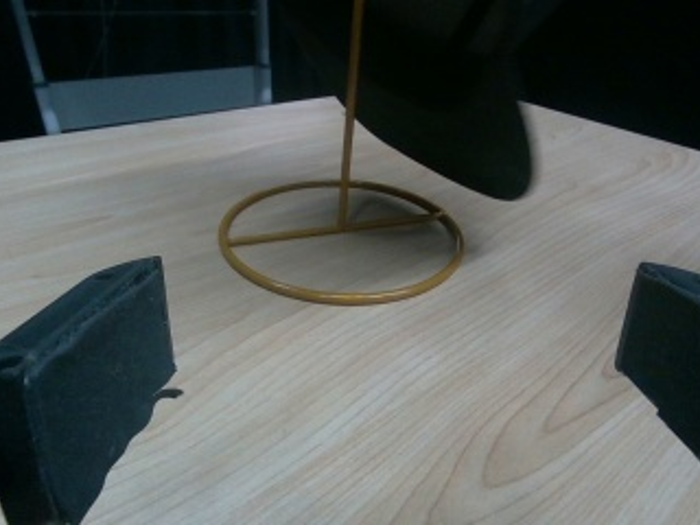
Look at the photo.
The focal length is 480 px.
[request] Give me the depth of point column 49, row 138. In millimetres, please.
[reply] I'd say 446 mm.
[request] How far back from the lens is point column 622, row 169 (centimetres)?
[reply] Looks like 45.8 cm.
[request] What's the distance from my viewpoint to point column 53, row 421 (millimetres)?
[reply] That's 58 mm.
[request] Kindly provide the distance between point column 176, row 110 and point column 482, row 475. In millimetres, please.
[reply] ~1809 mm
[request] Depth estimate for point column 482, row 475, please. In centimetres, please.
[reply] Its depth is about 17.2 cm.
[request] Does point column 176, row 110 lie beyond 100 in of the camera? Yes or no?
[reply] No.
